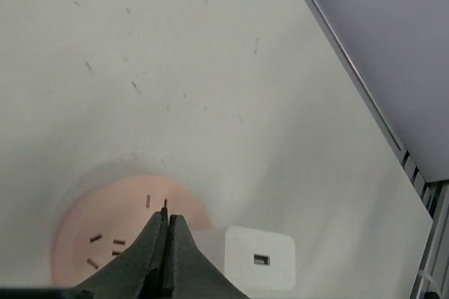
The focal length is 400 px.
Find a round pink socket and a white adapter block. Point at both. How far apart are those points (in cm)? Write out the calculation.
Round pink socket: at (107, 218), depth ≈ 22.5 cm
White adapter block: at (255, 259), depth ≈ 21.0 cm
Difference across the image ≈ 8.2 cm
Depth difference = 22.5 − 21.0 = 1.5 cm
Total distance = √(difference across the image² + depth difference²) = √(8.2² + 1.5²) = 8.3 cm
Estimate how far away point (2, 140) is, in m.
0.225
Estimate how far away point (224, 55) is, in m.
0.349
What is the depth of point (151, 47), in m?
0.303
